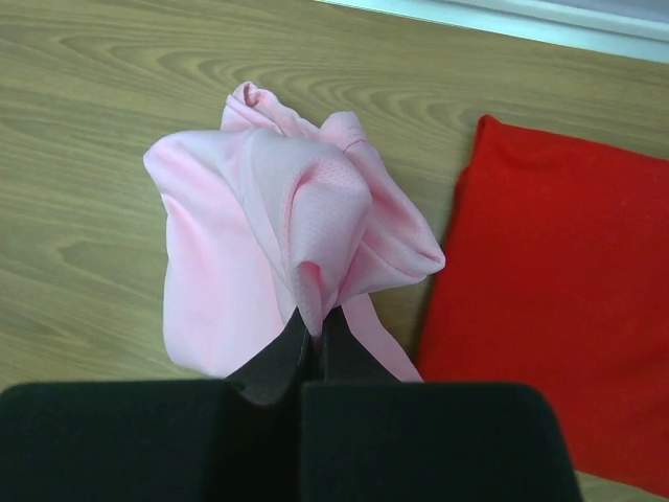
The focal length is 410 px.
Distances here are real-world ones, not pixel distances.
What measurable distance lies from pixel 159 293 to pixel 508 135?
0.283 meters

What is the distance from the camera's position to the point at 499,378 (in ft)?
0.864

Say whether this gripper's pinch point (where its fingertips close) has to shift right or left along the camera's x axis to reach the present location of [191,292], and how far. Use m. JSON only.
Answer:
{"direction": "left", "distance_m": 0.082}

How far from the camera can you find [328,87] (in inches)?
11.95

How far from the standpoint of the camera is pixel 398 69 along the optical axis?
29.5 cm

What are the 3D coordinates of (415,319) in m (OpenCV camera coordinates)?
(0.057, 0.048, 0.300)

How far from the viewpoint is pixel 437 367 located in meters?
0.269

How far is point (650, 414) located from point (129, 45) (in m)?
0.457

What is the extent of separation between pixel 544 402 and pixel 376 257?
0.390 feet

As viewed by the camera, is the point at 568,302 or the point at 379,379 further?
the point at 568,302

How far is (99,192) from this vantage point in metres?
0.337

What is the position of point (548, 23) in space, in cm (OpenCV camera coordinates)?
(14.6, -15.9, 28.1)

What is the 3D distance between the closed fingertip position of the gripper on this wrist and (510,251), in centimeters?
16.2

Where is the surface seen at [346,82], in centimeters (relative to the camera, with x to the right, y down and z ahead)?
(0.7, -12.6, 30.1)

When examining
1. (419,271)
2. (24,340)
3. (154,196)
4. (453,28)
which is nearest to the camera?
(419,271)

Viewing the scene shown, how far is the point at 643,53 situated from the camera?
272mm

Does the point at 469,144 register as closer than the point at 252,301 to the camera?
No

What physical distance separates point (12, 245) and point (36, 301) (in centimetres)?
5.4

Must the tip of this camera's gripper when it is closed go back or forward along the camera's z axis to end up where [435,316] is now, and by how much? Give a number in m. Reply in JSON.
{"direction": "forward", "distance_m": 0.122}

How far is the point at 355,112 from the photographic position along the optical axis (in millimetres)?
301

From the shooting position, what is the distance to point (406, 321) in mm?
301

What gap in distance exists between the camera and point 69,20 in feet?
1.100

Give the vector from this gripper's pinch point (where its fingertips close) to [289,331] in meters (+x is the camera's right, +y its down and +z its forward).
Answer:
(-0.007, 0.002, -0.037)

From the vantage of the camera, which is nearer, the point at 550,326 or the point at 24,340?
the point at 550,326

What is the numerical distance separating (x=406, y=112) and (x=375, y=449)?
0.961 feet

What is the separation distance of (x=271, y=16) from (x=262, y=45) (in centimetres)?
2.3

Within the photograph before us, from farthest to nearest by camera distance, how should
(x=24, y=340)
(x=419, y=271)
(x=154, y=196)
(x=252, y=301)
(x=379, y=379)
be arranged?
(x=24, y=340)
(x=154, y=196)
(x=252, y=301)
(x=419, y=271)
(x=379, y=379)
